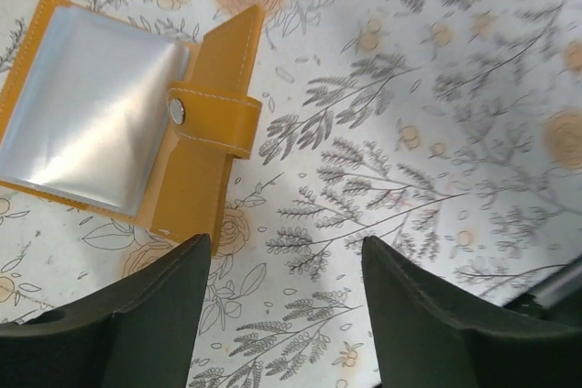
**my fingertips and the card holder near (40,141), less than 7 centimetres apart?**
No

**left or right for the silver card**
Left

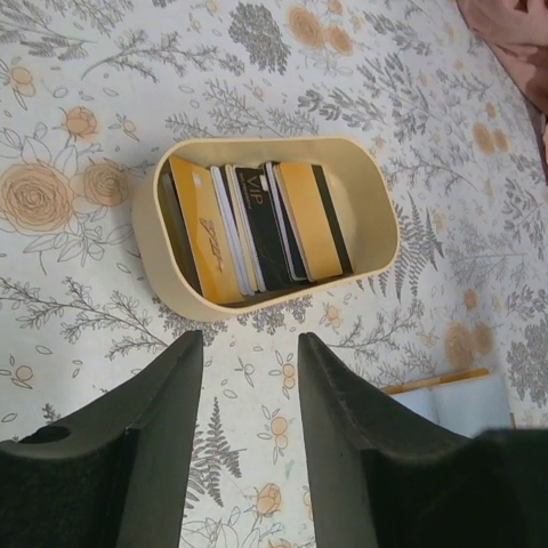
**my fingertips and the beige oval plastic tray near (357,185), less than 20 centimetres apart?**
No

